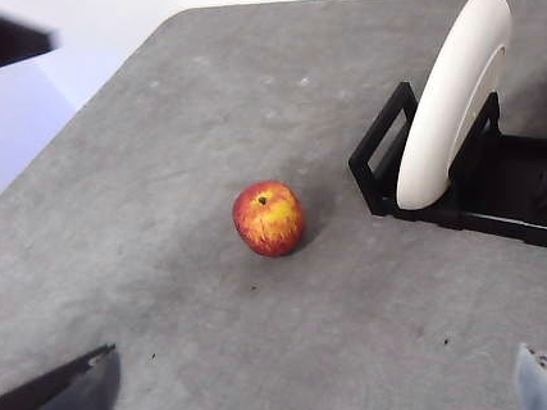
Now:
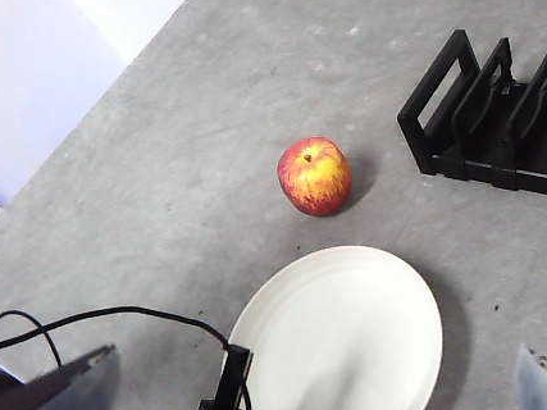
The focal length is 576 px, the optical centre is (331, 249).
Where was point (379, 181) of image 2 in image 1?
[332, 222]
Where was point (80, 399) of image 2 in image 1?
on the gripper
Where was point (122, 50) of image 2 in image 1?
[70, 96]
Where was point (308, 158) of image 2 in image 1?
[262, 200]
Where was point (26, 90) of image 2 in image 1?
out of view
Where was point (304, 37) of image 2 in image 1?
[256, 86]
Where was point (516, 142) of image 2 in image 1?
[459, 186]
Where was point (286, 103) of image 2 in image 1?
[239, 148]
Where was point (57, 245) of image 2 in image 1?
[1, 291]
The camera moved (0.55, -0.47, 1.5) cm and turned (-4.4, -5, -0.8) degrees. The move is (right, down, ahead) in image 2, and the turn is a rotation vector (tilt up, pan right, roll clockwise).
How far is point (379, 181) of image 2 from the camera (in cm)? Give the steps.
In image 1: (332, 222)
Lens distortion: small
Without the rotation = (332, 222) rotated by (4.4, 5, 0.8) degrees = (383, 178)
Parallax in x = 383 − 379 = 4 px, too small to triangulate
Depth by eye ≈ 59.4 cm
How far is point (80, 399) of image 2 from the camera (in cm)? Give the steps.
In image 1: it moves with the camera, so can't triangulate
Depth by eye ≈ 10.8 cm
